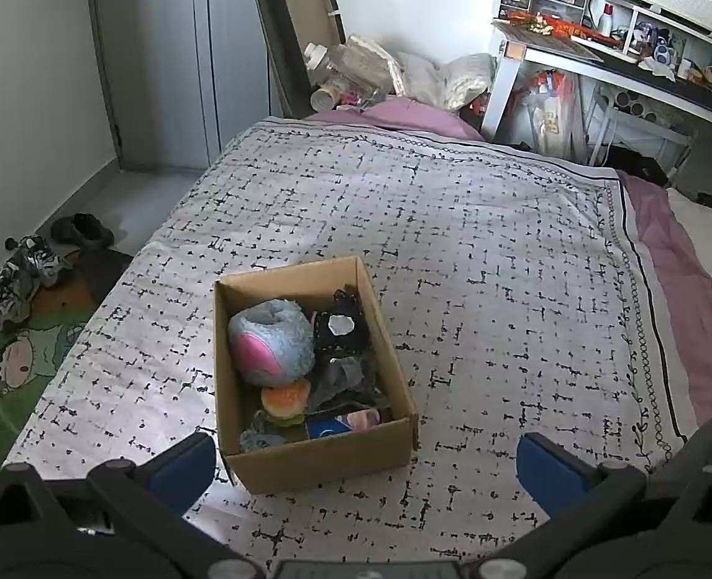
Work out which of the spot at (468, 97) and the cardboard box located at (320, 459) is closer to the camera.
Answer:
The cardboard box located at (320, 459) is in front.
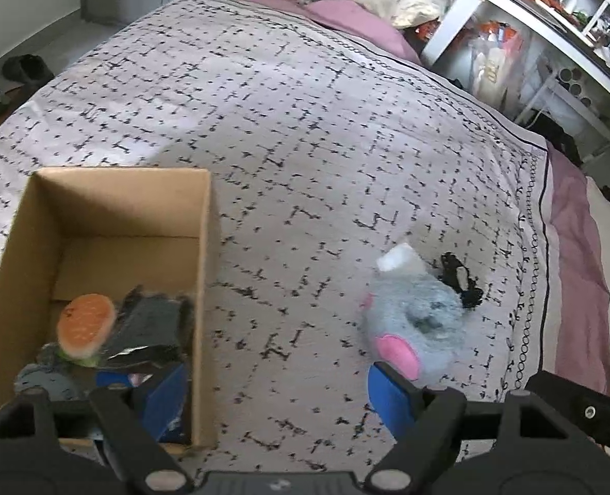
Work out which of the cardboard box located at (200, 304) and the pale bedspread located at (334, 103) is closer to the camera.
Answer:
The cardboard box is in front.
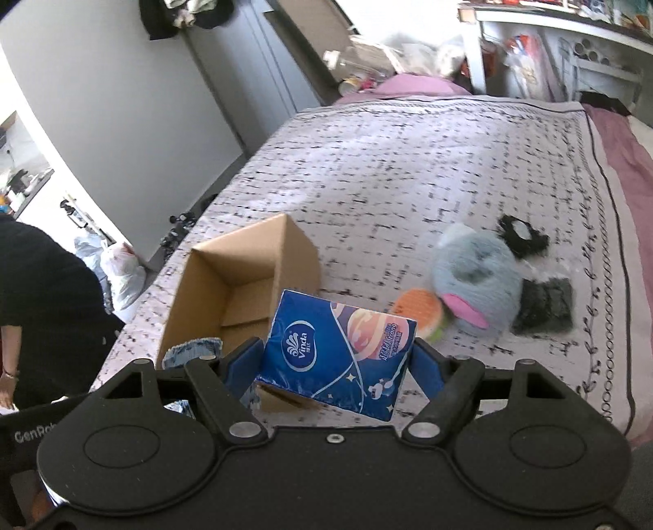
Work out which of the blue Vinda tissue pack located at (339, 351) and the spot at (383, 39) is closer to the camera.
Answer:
The blue Vinda tissue pack located at (339, 351) is in front.
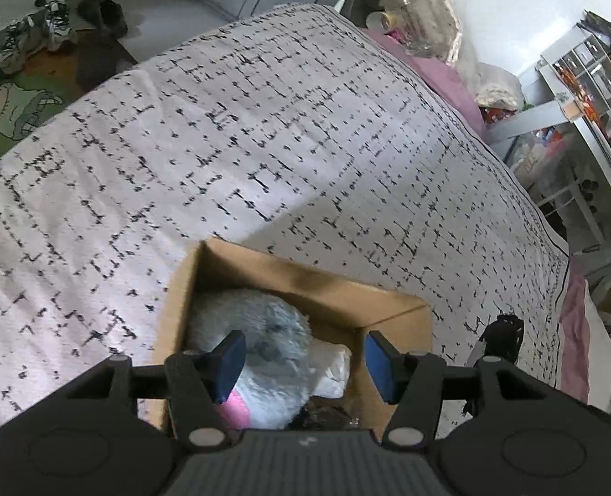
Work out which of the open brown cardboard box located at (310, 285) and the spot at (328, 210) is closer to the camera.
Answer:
The open brown cardboard box located at (310, 285) is in front.
